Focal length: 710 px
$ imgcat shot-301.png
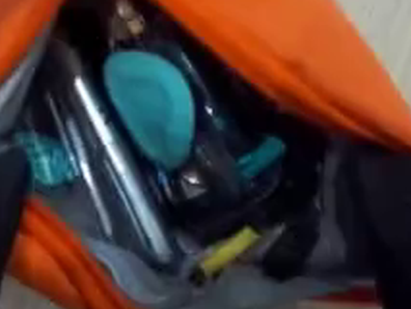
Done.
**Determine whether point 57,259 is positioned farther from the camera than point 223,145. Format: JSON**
{"estimate": false}

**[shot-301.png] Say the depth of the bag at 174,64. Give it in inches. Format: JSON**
{"estimate_in": 8.5}

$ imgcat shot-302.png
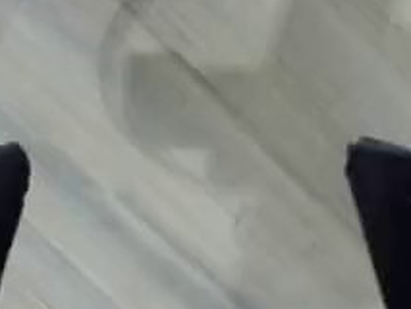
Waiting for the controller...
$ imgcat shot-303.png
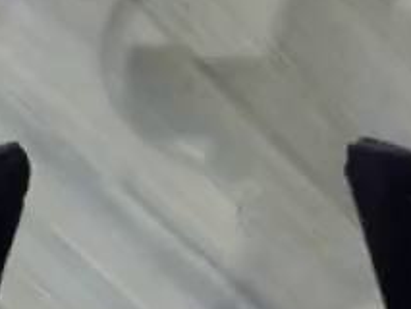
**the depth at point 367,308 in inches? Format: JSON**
{"estimate_in": 18.9}

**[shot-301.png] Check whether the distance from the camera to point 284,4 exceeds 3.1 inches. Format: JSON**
{"estimate": true}

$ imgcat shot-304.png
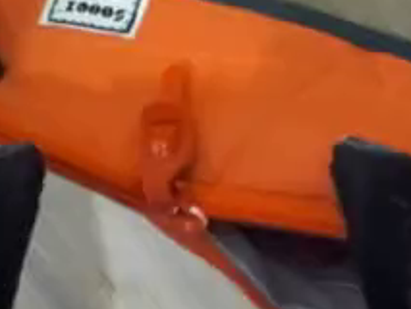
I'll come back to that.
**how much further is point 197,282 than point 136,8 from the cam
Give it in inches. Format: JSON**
{"estimate_in": 3.8}

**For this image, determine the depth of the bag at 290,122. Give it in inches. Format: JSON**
{"estimate_in": 8.9}

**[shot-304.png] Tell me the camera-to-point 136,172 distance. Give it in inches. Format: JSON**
{"estimate_in": 8.7}

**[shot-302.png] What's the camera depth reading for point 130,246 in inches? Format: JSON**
{"estimate_in": 18.4}

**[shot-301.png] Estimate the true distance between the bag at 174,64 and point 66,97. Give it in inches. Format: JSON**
{"estimate_in": 1.4}

